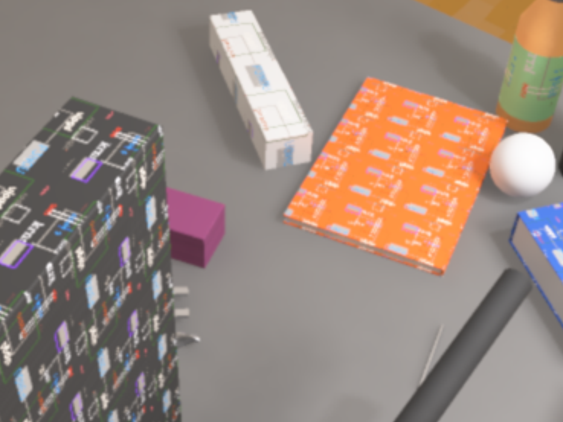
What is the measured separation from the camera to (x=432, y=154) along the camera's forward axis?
90.5 cm

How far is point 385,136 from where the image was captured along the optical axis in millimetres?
919

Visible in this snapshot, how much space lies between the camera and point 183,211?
31.68 inches

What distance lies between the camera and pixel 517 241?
2.733ft

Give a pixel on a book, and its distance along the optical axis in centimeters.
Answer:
(398,175), 88.3 centimeters

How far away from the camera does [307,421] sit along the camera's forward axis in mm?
713

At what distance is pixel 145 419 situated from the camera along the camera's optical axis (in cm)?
61.3

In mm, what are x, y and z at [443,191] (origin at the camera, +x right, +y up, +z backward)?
(143, 18, -872)

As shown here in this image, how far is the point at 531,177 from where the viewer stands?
84.6cm

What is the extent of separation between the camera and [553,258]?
78.5cm
